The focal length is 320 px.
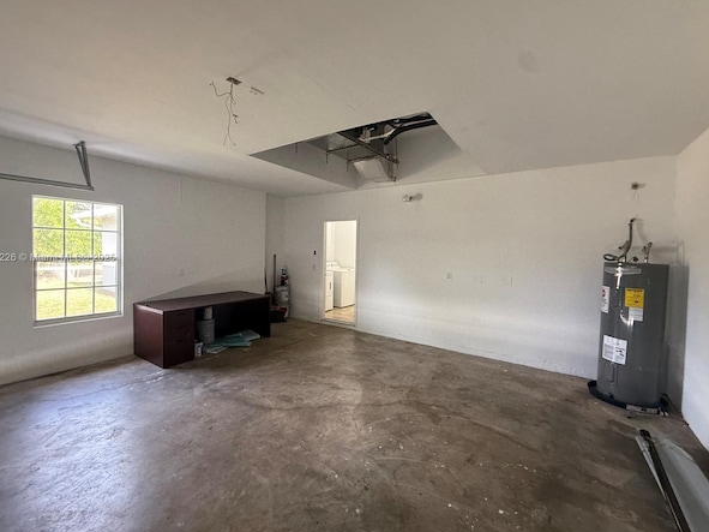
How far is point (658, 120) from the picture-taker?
8.47 ft

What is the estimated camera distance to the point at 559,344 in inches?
160

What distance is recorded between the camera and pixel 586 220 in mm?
3860

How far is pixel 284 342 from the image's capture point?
502 centimetres

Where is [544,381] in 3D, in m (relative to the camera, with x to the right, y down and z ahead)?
(2.21, 1.34, 3.80)

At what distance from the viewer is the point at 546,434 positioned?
2.72 m

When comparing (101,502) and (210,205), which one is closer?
(101,502)

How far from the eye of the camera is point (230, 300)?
4.64 metres

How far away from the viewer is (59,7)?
4.58 ft

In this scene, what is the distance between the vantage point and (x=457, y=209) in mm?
4711

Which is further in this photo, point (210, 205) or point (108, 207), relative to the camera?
point (210, 205)

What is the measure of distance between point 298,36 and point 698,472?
3.66 m

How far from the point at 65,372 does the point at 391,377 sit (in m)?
3.79

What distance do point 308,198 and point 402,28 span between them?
500 centimetres

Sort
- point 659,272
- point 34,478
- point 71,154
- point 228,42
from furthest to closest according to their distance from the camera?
point 71,154 → point 659,272 → point 34,478 → point 228,42

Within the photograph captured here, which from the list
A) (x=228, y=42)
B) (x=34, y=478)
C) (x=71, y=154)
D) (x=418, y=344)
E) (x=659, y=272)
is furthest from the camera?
(x=418, y=344)

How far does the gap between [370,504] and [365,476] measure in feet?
0.79

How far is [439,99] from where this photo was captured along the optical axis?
2239 mm

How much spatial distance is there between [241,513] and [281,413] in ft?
3.54

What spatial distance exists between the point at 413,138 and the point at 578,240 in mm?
2688

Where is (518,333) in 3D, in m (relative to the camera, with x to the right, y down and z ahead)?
(2.19, 0.89, 4.32)

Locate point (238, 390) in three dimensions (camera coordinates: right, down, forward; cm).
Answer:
(-122, 130, 331)

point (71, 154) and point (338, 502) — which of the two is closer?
point (338, 502)
